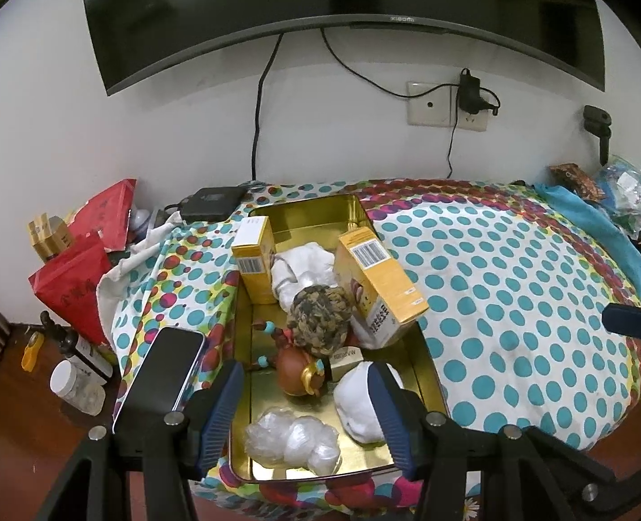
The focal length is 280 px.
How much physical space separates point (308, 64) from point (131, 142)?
1.320ft

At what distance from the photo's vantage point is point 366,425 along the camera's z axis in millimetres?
173

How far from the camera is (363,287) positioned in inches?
8.33

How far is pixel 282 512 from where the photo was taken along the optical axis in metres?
0.269

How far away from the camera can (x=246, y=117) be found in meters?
0.457

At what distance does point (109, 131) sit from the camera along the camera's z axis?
0.430m

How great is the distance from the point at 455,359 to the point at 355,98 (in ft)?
1.457

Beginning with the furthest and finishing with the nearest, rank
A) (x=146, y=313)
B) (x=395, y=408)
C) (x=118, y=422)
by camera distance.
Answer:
(x=146, y=313) → (x=118, y=422) → (x=395, y=408)

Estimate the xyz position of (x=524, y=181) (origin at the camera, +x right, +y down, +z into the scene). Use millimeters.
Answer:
(488, -204, 507)

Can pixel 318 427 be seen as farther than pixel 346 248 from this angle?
No

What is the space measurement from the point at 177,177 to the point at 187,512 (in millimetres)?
619

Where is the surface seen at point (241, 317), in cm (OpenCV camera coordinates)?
(-7.7, 5.5, 25.4)

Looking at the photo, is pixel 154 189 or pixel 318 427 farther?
pixel 154 189

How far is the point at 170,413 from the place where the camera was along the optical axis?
0.224ft

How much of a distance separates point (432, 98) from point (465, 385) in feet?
1.539

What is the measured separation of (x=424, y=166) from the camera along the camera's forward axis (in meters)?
0.519

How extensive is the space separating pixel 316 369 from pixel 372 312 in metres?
0.063

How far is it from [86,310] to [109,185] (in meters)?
0.346

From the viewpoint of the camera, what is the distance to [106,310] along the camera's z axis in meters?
0.347

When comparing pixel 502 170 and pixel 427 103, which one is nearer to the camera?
pixel 427 103

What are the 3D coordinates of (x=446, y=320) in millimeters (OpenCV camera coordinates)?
(140, 63, 276)

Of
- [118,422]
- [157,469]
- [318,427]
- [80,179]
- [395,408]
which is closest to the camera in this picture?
[157,469]

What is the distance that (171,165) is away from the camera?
0.509m
